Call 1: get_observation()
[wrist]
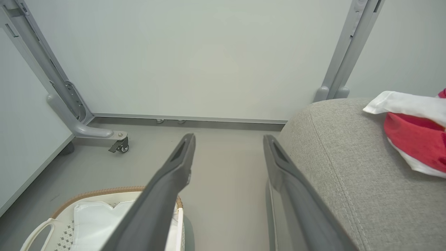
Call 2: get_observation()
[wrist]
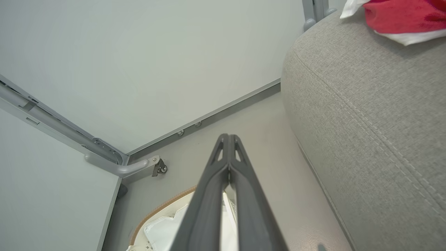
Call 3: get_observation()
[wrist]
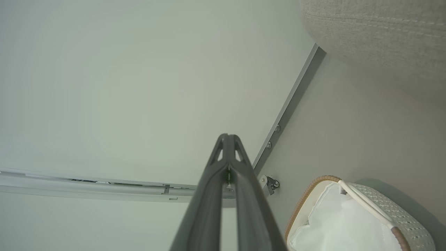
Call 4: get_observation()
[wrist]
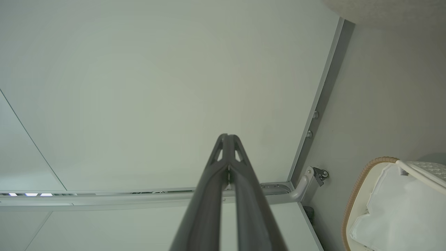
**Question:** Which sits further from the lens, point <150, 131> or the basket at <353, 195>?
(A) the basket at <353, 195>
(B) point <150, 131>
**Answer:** (B)

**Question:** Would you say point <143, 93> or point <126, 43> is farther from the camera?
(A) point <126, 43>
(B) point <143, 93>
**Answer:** (B)

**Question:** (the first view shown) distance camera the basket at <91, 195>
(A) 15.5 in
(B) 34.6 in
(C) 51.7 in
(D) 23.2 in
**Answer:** (A)

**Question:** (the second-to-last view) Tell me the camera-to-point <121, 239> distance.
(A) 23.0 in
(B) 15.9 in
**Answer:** (A)

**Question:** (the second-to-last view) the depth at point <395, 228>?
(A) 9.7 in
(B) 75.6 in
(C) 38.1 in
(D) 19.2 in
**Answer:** (A)

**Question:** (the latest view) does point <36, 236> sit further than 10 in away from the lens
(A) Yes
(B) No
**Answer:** (A)

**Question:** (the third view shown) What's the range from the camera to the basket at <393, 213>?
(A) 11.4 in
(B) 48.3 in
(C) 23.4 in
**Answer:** (A)

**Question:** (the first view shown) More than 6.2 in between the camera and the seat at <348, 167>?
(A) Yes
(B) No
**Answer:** (A)

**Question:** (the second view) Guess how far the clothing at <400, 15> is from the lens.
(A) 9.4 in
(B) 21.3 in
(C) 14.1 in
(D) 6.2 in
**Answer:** (D)

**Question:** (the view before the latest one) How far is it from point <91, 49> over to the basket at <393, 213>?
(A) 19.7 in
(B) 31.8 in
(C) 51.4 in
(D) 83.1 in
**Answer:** (B)

